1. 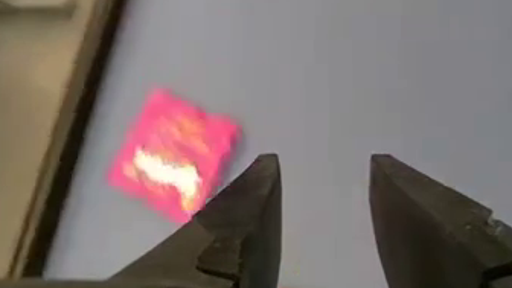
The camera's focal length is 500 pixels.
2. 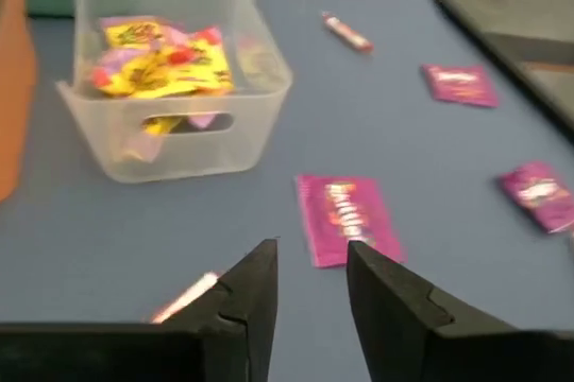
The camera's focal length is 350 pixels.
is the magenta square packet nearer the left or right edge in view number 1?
Left
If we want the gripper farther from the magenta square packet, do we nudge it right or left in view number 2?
Left
